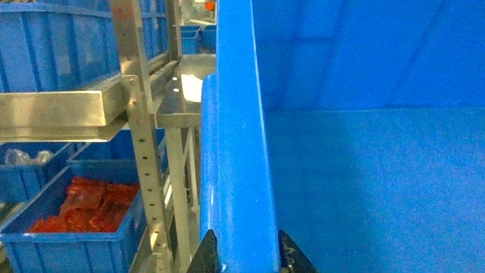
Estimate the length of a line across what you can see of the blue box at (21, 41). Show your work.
True span ≈ 15.7 cm
Opposite edges: (21, 3), (23, 90)
Span in pixels = √((23 - 21)² + (90 - 3)²) = 87 px
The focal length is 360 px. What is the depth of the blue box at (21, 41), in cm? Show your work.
Depth = focal length × true span / span in pixels = 360 × 15.7 / 87 = 65.0 cm
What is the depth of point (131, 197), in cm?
121.7
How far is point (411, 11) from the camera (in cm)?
22.6
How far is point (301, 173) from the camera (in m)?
0.281
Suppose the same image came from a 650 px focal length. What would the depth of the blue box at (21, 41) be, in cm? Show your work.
Depth = focal length × true span / span in pixels = 650 × 15.7 / 87 = 117.3 cm
